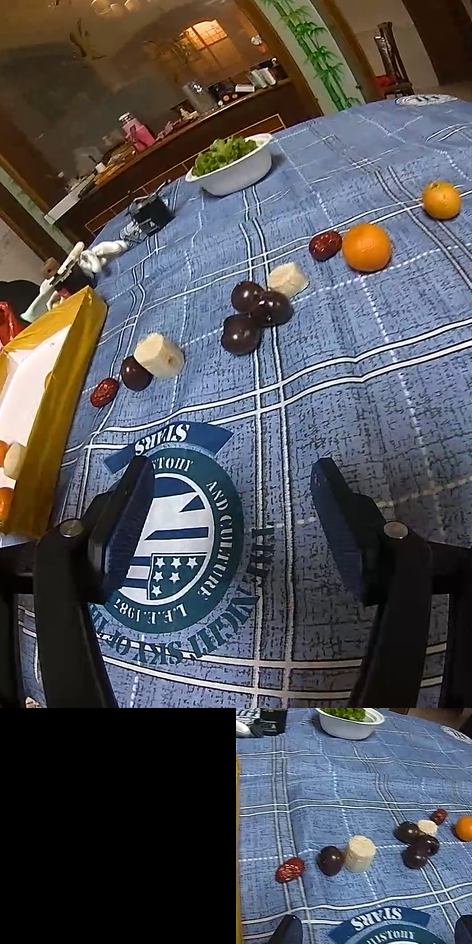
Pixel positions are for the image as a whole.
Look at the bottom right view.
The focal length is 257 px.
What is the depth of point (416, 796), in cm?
40.3
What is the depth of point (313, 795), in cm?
32.6
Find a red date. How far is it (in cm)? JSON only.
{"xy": [290, 870], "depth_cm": 22.7}
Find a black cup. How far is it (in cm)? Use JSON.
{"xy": [272, 715], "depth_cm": 40.2}
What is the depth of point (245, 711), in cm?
47.2
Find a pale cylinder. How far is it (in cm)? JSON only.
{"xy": [360, 853], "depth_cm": 24.4}
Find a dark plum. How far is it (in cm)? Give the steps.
Location: (331, 860)
Endpoints: (323, 874), (336, 847)
Span in pixels = √((336 − 323)² + (874 − 847)²) = 30 px
Physical span ≈ 2.9 cm
Distance = focal length × physical span ÷ span in pixels = 257 × 2.9 ÷ 30 = 24.8 cm
